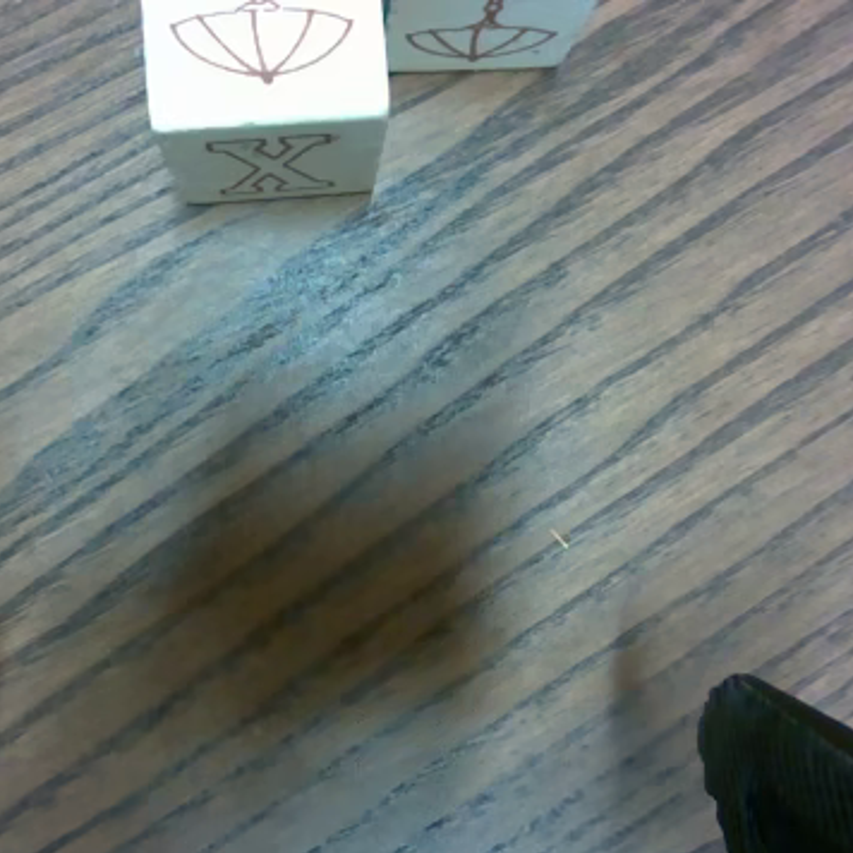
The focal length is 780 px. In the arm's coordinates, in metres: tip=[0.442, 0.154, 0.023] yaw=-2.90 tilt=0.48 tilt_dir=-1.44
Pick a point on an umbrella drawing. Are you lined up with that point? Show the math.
Umbrella drawing: pixel (262, 39)
Where the gripper would land: (323, 659)
Gap right in the image ≈ -0.009 m
Gap up in the image ≈ 0.082 m
Image right, in the arm's axes = (cos(yaw), sin(yaw)) = (cos(-2.90), sin(-2.90)) = (-0.971, -0.239)
Image up, in the arm's axes = (-sin(yaw), cos(yaw)) = (0.239, -0.971)
Move = gap right × image right + gap up × image up = -0.009 × (-0.971, -0.239) + 0.082 × (0.239, -0.971) = (0.028, -0.077) m
Target = tip + move = (0.442, 0.154) + (0.028, -0.077) = (0.470, 0.077) m
Distance to move = √(0.028² + (-0.077)²) = 0.082 m
Lined up (within 0.02 m)? 0.082 ≥ 0.02, so no
